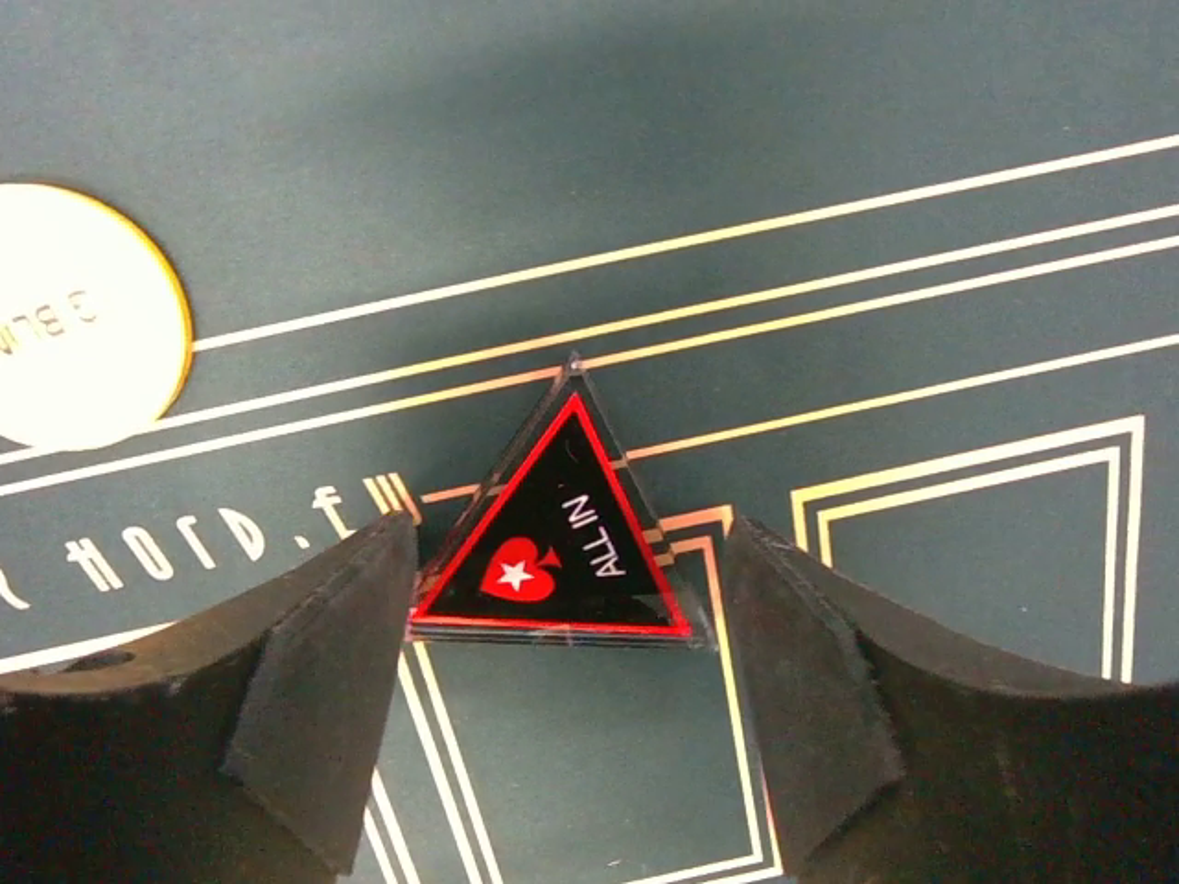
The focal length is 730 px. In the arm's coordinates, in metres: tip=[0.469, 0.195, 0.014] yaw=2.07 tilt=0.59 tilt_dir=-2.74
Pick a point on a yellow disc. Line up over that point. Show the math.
Yellow disc: at (96, 323)
Spot straight below the gripper: (571, 530)
Offset right in the image ≈ -0.087 m
Offset up in the image ≈ 0.043 m
Image right, in the arm's axes = (cos(yaw), sin(yaw)) = (cos(2.07), sin(2.07)) = (-0.479, 0.878)
Image up, in the arm's axes = (-sin(yaw), cos(yaw)) = (-0.878, -0.479)
Move = offset right × image right + offset up × image up = -0.087 × (-0.479, 0.878) + 0.043 × (-0.878, -0.479) = (0.004, -0.097) m
Target = tip + move = (0.469, 0.195) + (0.004, -0.097) = (0.473, 0.098) m
Distance to move = √(0.004² + (-0.097)²) = 0.097 m
Lined up to begin with (within 0.02 m)? 0.097 ≥ 0.02, so no
